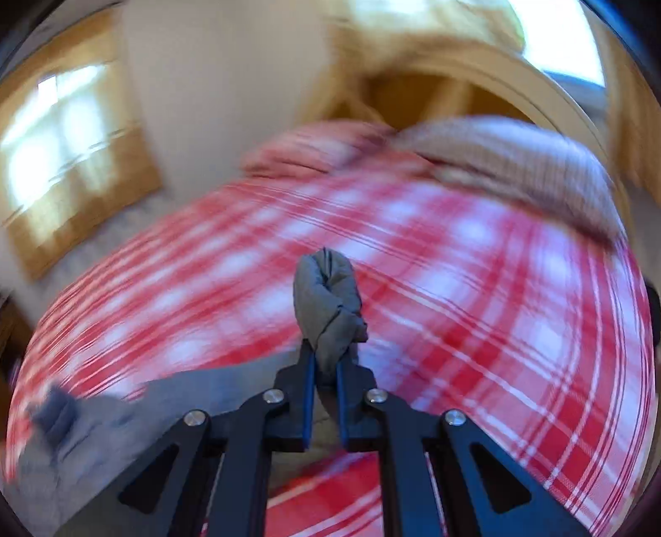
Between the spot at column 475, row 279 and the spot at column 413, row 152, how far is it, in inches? 19.5in.
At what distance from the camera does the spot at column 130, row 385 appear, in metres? 0.284m.
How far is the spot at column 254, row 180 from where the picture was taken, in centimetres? 111.0cm.
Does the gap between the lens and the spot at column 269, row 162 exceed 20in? Yes.
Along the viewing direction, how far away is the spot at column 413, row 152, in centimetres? 66.7cm.
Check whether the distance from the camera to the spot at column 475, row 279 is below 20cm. No.
